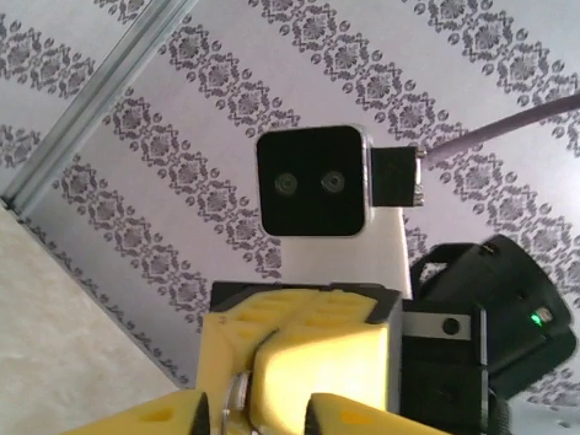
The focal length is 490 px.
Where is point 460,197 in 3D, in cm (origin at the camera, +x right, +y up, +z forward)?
(22.6, 2.6, 66.4)

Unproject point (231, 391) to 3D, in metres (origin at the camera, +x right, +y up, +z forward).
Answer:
(-0.012, -0.037, 0.101)

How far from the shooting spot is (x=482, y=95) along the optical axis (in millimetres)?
652

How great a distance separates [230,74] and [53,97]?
0.249m

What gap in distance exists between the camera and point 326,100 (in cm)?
67.8

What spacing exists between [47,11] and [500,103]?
56.5 centimetres

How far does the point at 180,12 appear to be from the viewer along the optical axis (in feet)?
2.263

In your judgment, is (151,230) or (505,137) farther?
(151,230)

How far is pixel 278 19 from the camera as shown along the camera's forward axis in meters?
0.679

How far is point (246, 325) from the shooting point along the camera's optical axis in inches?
4.76

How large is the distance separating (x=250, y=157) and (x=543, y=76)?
0.394 meters

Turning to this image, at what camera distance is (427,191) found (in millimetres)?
669

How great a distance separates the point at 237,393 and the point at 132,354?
0.568m

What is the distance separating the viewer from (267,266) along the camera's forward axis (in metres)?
0.701

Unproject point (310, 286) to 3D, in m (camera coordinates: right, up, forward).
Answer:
(0.008, -0.027, 0.185)

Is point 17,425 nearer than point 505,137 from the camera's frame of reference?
Yes

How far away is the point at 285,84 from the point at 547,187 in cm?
37.1

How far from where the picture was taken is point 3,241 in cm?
59.4

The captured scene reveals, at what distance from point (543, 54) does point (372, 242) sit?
57.8cm

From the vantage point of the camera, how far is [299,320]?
125 millimetres

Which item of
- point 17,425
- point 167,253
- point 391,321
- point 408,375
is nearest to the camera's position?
point 391,321

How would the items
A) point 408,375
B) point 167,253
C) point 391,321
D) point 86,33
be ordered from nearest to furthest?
point 391,321 → point 408,375 → point 86,33 → point 167,253

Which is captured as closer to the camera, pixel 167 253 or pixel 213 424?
pixel 213 424
